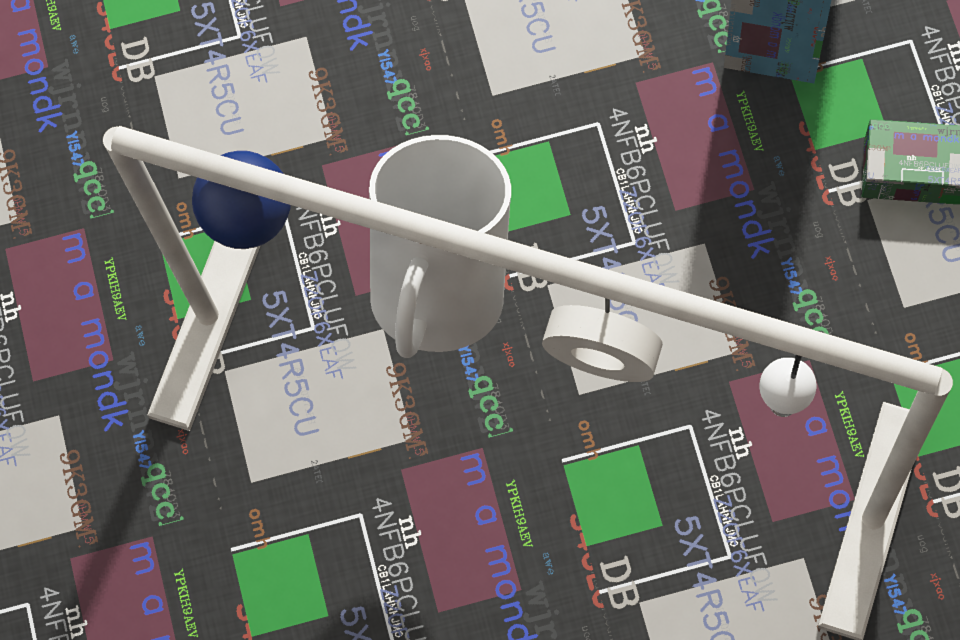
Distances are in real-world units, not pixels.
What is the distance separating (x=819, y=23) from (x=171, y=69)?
0.468 meters

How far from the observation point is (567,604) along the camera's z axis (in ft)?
5.058

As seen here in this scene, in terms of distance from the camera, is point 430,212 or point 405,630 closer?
point 430,212

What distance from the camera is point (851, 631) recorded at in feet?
4.967

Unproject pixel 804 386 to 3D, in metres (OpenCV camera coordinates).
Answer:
(0.184, 0.038, 1.310)

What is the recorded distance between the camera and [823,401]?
1576 millimetres

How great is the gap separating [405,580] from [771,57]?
0.445 metres

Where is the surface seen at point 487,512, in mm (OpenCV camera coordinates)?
(5, 130, 1564)

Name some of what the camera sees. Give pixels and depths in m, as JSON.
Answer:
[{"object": "ball", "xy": [238, 209], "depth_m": 1.305}, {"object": "mug", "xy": [429, 276], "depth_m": 1.326}]

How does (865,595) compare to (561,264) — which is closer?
(561,264)

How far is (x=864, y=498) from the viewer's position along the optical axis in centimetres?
154.1

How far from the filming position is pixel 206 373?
159.4cm

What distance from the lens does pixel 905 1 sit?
1.666 meters

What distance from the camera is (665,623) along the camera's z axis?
153.4 centimetres

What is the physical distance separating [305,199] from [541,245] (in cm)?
36.7

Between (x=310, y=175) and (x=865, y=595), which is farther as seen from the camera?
(x=310, y=175)

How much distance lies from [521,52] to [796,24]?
0.211m

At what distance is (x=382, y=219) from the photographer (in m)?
1.276
